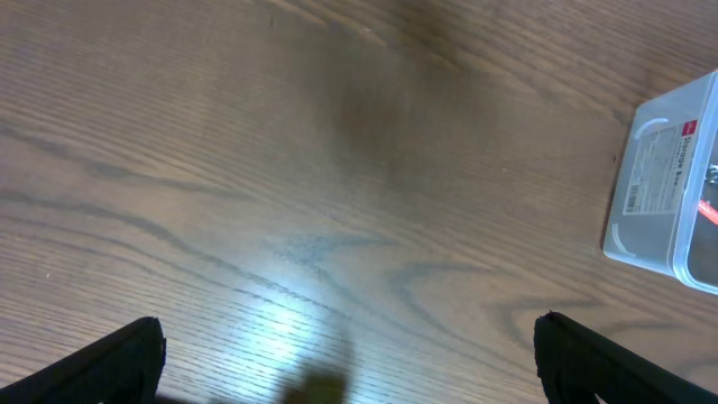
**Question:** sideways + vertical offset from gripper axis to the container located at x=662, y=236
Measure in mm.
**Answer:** Shift 238 mm right and 77 mm down.

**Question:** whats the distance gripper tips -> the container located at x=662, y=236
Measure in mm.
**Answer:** Looks like 304 mm.

